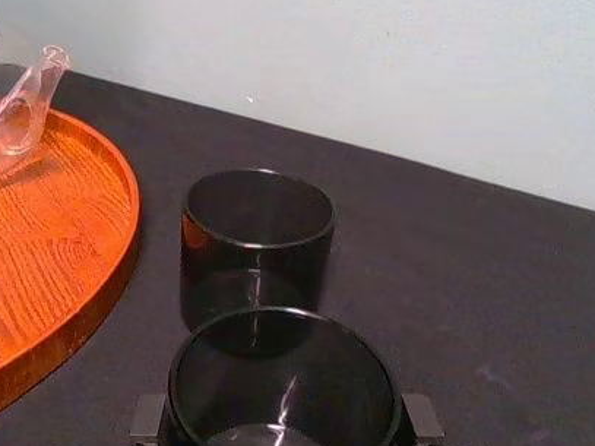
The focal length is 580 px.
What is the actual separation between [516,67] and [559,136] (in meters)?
0.06

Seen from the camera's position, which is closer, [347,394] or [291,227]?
[347,394]

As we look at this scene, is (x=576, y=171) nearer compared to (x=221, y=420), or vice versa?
(x=221, y=420)

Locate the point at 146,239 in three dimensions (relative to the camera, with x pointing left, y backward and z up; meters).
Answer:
(0.084, -0.315, -0.009)

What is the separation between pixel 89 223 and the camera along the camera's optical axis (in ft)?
1.04

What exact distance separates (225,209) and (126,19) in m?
0.30

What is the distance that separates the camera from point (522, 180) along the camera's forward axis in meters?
0.43

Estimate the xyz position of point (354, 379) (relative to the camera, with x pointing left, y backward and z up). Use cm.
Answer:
(-1.8, -18.6, -5.1)

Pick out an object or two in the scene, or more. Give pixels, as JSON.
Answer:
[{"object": "spare glass", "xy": [256, 246]}]

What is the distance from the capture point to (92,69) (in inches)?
20.86

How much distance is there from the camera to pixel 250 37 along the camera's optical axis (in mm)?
460

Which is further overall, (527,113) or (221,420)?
(527,113)

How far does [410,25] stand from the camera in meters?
0.41

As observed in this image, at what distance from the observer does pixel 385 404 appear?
176 mm

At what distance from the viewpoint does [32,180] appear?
348mm

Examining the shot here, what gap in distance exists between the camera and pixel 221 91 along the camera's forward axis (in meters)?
0.49

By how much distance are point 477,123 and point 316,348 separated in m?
0.29

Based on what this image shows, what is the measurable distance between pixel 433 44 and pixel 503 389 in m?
0.26
